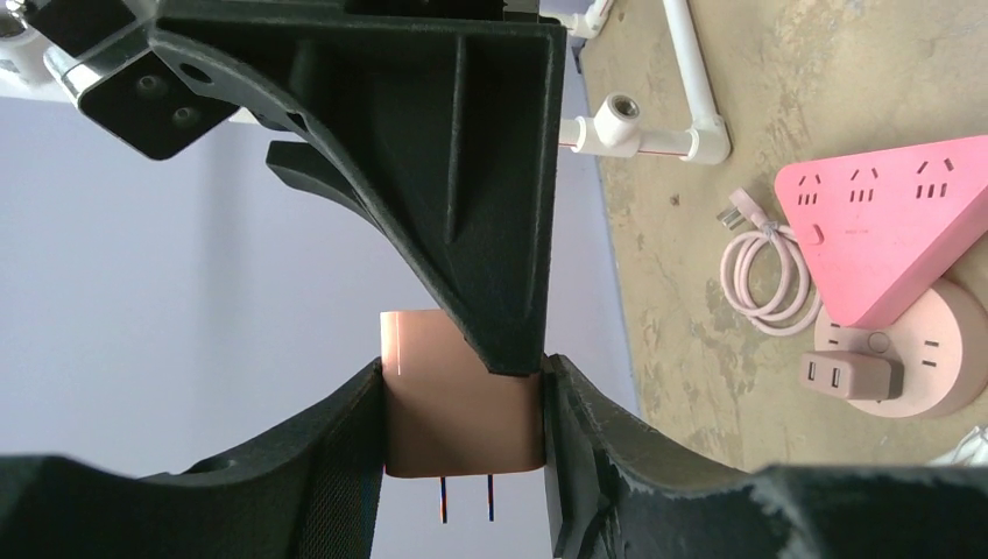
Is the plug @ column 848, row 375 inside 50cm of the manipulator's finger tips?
yes
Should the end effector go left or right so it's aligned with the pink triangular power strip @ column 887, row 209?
right
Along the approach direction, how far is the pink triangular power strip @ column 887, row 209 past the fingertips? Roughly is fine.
6in
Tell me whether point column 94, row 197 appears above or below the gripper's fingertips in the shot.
above
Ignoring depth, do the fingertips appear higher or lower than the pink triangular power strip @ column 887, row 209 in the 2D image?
lower
